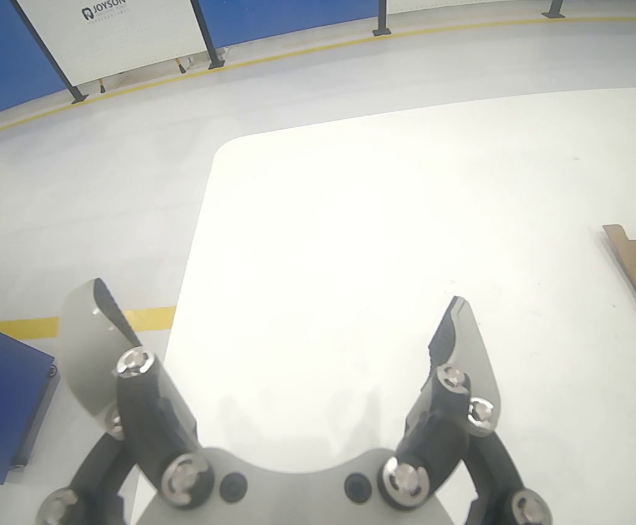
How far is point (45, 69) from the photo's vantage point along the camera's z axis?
2.686 m

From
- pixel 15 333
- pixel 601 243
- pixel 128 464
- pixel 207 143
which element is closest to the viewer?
pixel 128 464

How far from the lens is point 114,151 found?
208.2 cm

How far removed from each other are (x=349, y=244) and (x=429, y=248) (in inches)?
3.50

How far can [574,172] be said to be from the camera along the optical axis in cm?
38.8

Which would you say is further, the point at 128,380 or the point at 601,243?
the point at 601,243

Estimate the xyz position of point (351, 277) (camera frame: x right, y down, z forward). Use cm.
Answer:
(3.7, 1.7, 32.7)

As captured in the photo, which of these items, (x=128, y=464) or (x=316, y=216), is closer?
(x=128, y=464)

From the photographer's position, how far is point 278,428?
239mm

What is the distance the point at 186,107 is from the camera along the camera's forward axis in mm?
2335

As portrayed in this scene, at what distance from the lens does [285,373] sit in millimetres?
268

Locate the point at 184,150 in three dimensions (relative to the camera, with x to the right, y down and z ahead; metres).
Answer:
(-0.882, -0.736, 1.922)

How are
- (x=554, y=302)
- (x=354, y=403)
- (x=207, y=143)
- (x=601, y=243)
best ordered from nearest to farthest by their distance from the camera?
(x=354, y=403) → (x=554, y=302) → (x=601, y=243) → (x=207, y=143)

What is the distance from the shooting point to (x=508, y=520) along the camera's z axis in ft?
0.196

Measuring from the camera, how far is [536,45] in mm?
2119

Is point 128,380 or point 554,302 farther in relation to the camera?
point 554,302

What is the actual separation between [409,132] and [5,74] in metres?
4.305

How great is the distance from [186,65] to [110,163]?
5.110ft

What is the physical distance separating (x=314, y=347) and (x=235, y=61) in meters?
3.225

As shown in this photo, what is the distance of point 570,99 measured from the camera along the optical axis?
497 millimetres

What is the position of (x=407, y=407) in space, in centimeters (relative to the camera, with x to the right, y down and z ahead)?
(7.5, 12.1, 23.9)

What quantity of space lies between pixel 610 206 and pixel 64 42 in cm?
394.5

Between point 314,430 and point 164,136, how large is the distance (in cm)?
239.8
